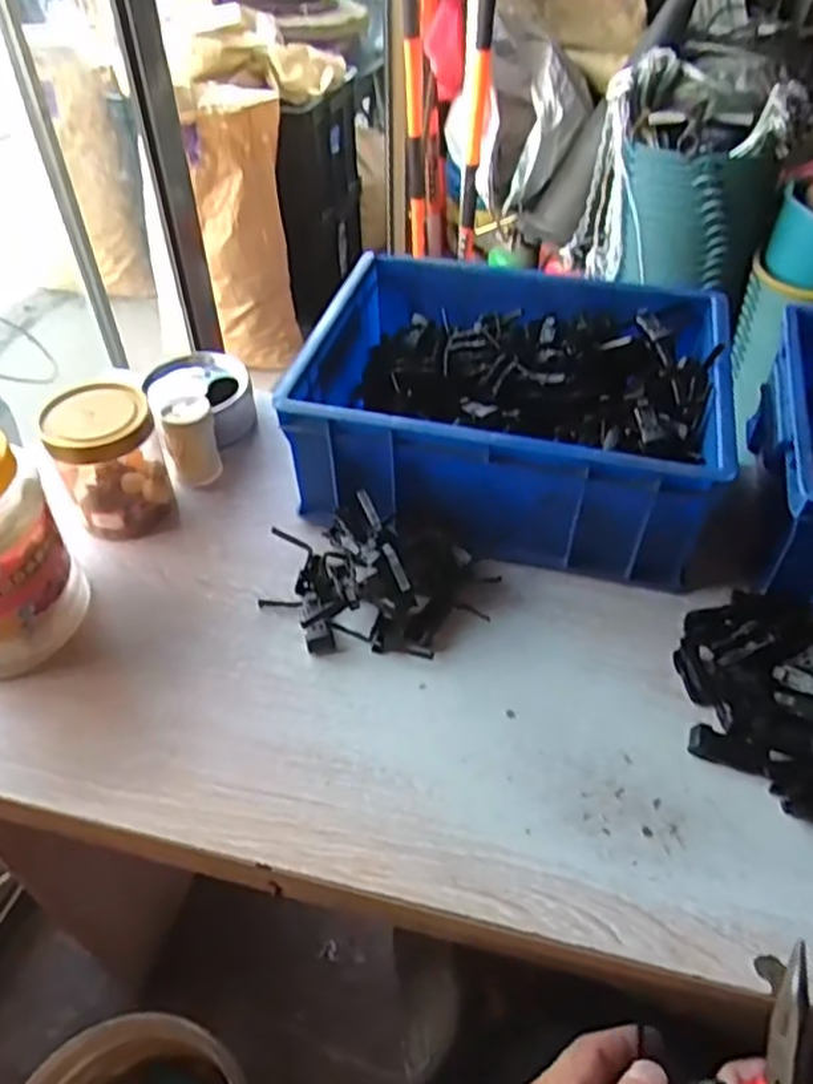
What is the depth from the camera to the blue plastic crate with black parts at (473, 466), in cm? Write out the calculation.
Opposite edges: (274, 392), (735, 449)
Actual size across the view ≈ 41.4 cm
Size in the image = √((735 - 274)² + (449 - 392)²) = 465 px
Focal length ≈ 740 px
Distance from the camera = focal length · actual size / size in the image = 740 · 41.4 / 465 = 65.9 cm
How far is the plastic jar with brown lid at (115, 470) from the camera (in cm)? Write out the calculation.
Opposite edges: (83, 385), (134, 539)
Actual size across the view ≈ 13.6 cm
Size in the image = √((134 - 83)² + (539 - 385)²) = 162 px
Distance from the camera = focal length · actual size / size in the image = 740 · 13.6 / 162 = 62.1 cm
